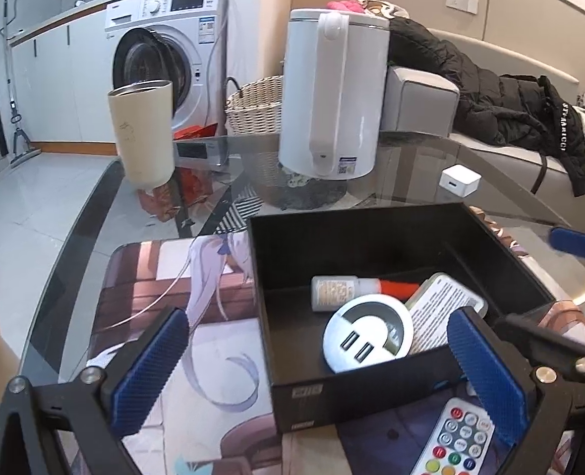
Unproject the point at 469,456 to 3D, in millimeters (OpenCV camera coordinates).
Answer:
(101, 134, 127)

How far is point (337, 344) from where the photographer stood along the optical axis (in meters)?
0.184

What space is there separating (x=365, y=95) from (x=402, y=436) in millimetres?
364

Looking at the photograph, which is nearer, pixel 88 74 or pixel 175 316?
pixel 175 316

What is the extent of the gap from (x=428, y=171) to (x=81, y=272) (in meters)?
0.490

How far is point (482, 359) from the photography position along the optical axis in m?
0.077

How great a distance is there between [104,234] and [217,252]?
140 millimetres

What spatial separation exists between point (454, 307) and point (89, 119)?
1863mm

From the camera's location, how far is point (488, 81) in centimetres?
95.7

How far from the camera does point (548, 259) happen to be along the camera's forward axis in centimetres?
28.0

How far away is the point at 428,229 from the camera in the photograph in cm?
23.5

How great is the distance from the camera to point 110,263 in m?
0.258

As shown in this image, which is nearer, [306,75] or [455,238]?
[455,238]

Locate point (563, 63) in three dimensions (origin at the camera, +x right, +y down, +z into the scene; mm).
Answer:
(1520, -969, 1026)

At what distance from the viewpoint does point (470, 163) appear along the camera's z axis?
0.497 meters

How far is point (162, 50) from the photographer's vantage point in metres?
0.887

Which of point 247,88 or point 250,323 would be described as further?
point 247,88

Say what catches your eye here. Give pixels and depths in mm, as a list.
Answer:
- round silver USB hub [368, 332]: 179 mm
- beige tumbler [144, 133]: 324 mm
- flat labelled case [447, 304]: 197 mm
- black jacket [497, 100]: 914 mm
- black open box [300, 403]: 125 mm
- white kettle [331, 95]: 293 mm
